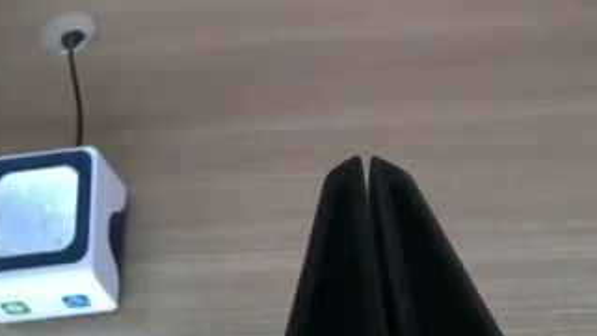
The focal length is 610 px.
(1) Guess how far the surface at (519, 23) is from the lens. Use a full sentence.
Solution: Relative to the camera, the surface at (519, 23) sits at a depth of 20.4 inches.
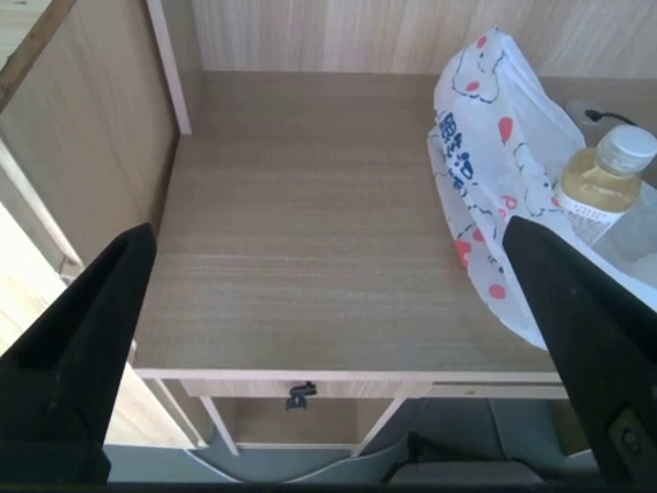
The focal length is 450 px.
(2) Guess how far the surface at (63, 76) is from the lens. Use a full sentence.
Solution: Relative to the camera, the surface at (63, 76) sits at a depth of 11.6 inches.
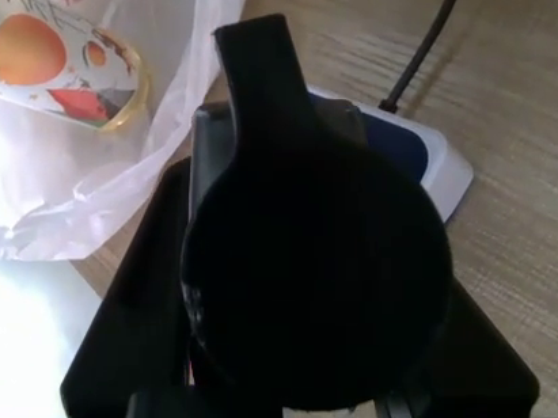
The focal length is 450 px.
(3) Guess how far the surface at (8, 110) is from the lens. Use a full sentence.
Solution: Relative to the camera, the surface at (8, 110) sits at a depth of 10.9 inches.
